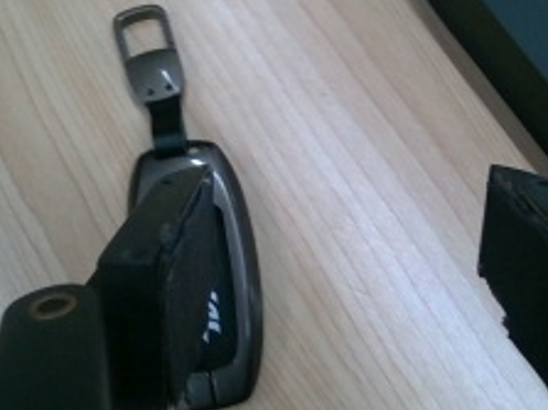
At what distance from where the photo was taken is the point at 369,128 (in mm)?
204

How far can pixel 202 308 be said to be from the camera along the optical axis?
0.090 m

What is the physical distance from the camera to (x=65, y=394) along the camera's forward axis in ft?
0.183

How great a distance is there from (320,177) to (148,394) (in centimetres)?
13.5

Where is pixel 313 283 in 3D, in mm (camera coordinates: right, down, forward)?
(15, 28, 194)

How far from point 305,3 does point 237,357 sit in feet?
0.457

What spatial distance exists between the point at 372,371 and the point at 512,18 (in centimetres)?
15.3

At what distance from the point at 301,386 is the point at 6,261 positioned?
112mm

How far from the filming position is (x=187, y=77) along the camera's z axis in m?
0.208

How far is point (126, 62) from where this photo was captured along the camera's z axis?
0.659ft

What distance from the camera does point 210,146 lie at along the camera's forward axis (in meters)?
0.185

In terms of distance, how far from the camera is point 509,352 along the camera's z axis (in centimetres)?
19.0

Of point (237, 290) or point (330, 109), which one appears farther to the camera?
point (330, 109)

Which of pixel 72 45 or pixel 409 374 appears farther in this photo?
pixel 72 45

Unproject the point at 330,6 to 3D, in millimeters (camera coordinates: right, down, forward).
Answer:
(23, -82, 214)

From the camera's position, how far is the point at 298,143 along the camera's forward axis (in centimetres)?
20.3

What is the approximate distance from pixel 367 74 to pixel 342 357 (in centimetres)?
10.8

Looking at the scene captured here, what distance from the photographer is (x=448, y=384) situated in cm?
18.8

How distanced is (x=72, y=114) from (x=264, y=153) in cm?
7.4

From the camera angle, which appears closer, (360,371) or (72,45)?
(360,371)

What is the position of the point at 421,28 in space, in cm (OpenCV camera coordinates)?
(6.1, -7.3, 21.2)
